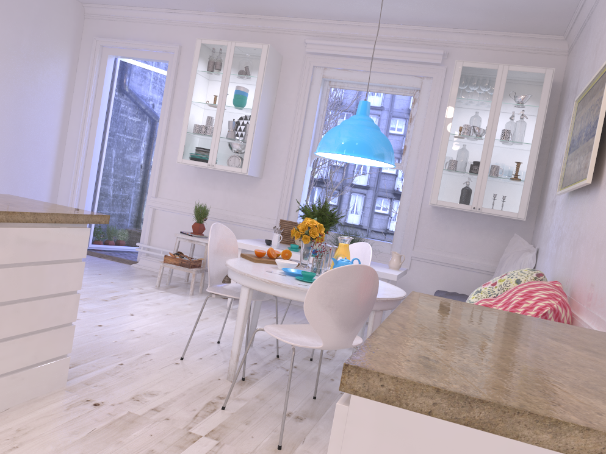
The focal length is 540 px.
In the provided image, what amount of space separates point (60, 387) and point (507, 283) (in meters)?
2.46

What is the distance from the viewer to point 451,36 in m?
5.19

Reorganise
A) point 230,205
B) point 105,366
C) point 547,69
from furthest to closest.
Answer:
point 230,205, point 547,69, point 105,366

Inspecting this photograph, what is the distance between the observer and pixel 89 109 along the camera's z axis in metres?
6.43

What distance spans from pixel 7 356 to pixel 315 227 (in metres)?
1.98

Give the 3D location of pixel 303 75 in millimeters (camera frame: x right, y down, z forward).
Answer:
(0, -1578, 5642)

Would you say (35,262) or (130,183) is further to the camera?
(130,183)

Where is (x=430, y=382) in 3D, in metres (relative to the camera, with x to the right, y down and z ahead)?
(0.19, 0.24, 0.82)

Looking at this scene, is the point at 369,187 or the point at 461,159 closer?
the point at 461,159

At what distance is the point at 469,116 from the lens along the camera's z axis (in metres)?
4.78

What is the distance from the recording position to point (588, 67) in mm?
3646

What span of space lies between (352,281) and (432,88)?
11.2ft

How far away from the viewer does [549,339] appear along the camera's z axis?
53.8 inches

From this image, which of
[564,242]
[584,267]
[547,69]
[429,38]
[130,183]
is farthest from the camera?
[130,183]

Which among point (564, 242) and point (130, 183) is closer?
point (564, 242)

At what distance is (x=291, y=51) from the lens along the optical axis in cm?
569

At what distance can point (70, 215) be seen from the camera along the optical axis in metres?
2.43

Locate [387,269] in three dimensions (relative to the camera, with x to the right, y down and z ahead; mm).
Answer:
(727, 366, 4644)

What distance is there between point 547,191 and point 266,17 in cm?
330

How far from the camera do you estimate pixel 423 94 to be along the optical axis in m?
5.32

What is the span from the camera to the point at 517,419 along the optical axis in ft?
2.53

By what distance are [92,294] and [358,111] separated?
2.68m

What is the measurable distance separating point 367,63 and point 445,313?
4394 mm
